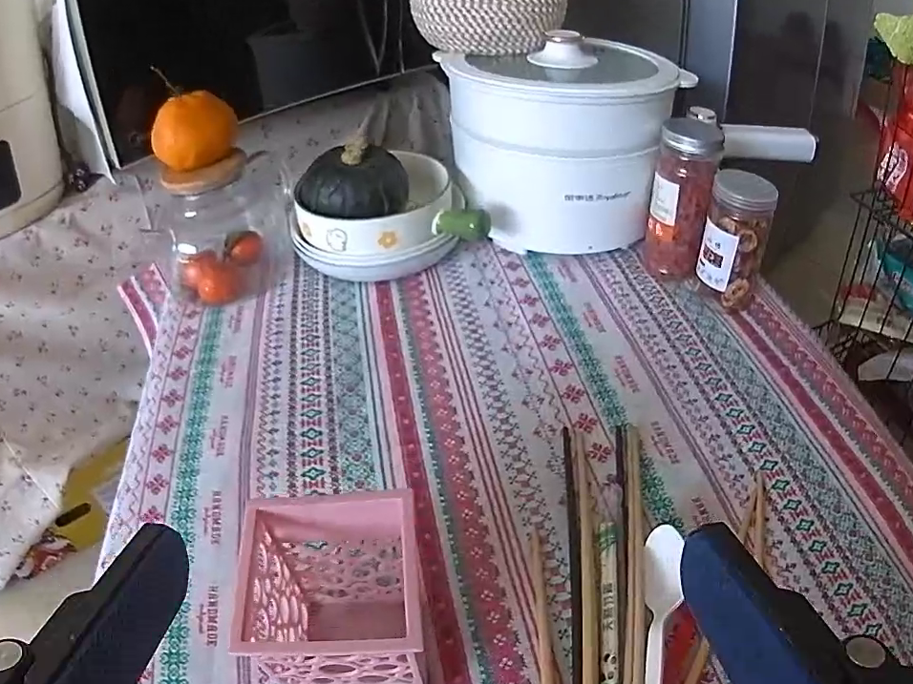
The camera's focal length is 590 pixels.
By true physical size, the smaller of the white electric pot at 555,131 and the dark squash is the dark squash.
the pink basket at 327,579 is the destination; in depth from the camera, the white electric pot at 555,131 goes closer
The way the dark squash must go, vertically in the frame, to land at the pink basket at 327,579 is down.
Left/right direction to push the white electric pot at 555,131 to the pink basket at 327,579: left.
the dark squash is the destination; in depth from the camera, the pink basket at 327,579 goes farther
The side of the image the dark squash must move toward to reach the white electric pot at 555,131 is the right.
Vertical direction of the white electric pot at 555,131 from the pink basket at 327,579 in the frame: up
